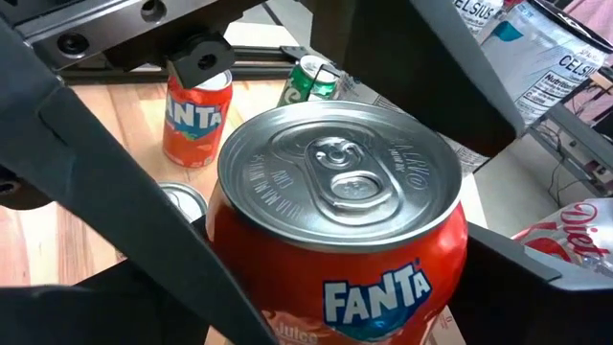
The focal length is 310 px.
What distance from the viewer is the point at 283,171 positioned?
3.06 inches

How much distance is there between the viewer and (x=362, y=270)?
6.5 centimetres

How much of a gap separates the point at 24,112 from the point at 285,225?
0.158 ft

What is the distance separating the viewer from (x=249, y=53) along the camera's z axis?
1.854 feet

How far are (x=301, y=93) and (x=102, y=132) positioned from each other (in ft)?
1.18

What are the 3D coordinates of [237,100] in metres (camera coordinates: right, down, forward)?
(-0.108, -0.109, 0.497)

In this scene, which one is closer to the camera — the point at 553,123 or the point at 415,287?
the point at 415,287

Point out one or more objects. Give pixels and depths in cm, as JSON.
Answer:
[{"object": "red Fanta can", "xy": [341, 220], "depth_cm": 6.7}]

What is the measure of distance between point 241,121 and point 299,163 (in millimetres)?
408

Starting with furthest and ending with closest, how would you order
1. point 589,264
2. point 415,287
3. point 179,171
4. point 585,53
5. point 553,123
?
point 553,123 > point 179,171 > point 585,53 > point 589,264 > point 415,287

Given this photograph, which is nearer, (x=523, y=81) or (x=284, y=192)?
(x=284, y=192)

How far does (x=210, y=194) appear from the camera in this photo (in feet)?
1.21

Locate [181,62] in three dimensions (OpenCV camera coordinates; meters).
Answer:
(-0.041, -0.035, 0.103)

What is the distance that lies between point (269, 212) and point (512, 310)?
0.06 metres

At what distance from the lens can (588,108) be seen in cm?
244.3

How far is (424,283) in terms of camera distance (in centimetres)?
6.8

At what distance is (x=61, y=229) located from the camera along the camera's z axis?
28.6 centimetres

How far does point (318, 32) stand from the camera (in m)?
0.10
